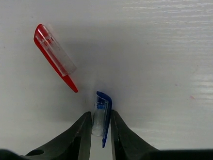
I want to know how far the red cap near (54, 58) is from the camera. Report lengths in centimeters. 13 centimeters
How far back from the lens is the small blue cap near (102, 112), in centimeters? 15 centimeters
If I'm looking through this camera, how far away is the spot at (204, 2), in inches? 5 inches
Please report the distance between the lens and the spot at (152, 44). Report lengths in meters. 0.13 meters
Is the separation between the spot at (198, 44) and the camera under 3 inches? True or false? false
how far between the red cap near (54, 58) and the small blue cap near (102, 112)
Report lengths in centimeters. 5 centimeters
